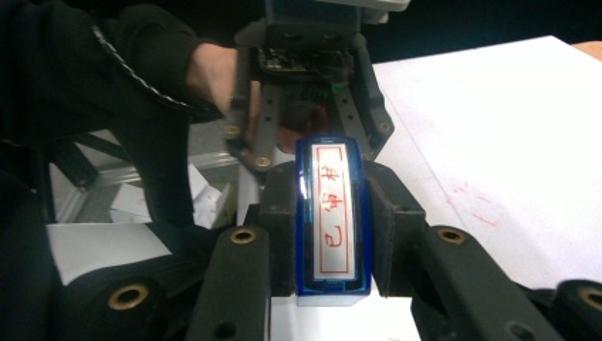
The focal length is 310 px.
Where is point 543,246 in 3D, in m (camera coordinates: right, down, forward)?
(0.194, 0.061, 0.244)

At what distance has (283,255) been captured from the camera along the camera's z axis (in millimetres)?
76

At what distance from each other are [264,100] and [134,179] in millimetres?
1412

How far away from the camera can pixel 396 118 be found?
0.38 metres

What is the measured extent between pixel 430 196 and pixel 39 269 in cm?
33.5

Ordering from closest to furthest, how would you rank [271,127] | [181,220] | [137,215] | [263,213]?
[263,213] < [271,127] < [181,220] < [137,215]

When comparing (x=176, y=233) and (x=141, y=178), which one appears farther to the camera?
(x=141, y=178)

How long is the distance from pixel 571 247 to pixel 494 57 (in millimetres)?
318

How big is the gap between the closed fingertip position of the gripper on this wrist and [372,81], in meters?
0.10

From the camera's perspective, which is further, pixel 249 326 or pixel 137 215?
pixel 137 215

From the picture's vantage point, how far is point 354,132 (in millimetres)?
173

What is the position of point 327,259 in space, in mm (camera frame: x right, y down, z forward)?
(7, 23, 79)

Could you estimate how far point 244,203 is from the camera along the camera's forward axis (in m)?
0.31

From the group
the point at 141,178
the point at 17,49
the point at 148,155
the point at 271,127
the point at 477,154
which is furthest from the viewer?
the point at 141,178

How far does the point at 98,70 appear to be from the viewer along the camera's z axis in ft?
0.89

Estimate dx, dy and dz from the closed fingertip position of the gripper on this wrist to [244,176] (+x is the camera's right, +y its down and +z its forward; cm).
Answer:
(-6.9, 0.1, 22.5)

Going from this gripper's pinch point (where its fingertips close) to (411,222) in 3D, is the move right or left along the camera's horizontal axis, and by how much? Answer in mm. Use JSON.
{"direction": "right", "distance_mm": 18}

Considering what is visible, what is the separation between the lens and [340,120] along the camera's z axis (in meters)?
0.18

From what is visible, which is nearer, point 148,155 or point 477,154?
point 477,154

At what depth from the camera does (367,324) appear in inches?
8.60

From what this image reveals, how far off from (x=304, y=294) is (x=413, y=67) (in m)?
0.46

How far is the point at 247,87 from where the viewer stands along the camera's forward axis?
174 mm

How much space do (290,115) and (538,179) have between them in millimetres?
255

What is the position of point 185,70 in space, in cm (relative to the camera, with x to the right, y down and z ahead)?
(-9.1, -7.9, 24.4)

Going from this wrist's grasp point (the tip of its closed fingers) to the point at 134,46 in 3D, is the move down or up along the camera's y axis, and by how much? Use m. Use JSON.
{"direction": "up", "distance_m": 0.108}

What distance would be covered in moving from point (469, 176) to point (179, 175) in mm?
369

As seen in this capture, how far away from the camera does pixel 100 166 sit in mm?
1474
